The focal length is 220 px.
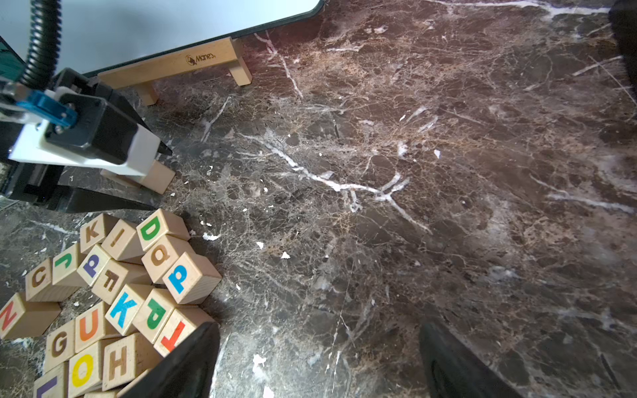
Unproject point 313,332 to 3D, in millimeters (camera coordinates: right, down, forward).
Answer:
(-2, 95, 178)

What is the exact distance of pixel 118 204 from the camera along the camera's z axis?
21.6 centimetres

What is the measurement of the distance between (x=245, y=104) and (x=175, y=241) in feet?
0.580

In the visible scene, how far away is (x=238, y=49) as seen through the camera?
0.256 metres

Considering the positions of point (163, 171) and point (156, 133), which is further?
point (156, 133)

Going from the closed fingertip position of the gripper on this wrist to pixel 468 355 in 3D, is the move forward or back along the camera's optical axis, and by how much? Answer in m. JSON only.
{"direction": "back", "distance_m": 0.022}

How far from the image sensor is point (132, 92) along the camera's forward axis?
360 mm

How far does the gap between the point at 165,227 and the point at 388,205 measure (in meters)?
0.208

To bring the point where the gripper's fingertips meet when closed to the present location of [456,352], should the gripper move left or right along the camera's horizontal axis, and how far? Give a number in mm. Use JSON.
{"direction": "right", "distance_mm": 45}

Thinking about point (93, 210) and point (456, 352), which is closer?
point (456, 352)

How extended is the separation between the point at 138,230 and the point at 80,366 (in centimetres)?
10.7

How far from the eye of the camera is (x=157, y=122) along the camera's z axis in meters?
0.317

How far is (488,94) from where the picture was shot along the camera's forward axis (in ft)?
0.704

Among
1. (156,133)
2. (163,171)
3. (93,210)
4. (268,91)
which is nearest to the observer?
(93,210)

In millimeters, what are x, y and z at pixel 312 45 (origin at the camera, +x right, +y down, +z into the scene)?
(-3, -198, 298)

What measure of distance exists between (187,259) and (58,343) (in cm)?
13.1

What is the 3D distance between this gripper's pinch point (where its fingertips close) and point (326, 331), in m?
0.091

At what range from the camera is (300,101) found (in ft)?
0.877

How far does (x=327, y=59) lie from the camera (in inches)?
11.10

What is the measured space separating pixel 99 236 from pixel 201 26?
237 mm

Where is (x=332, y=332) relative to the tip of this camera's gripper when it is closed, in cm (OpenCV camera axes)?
(1.3, 4.2, 7.9)

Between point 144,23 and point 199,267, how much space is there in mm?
270

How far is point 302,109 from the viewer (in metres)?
0.263

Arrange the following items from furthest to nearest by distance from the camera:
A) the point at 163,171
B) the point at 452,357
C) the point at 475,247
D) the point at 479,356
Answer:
1. the point at 163,171
2. the point at 475,247
3. the point at 479,356
4. the point at 452,357

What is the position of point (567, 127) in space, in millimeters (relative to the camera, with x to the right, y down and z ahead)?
(213, -61, 187)

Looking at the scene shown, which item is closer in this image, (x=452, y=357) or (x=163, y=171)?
(x=452, y=357)

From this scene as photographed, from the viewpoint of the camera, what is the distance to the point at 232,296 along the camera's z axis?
0.203 m
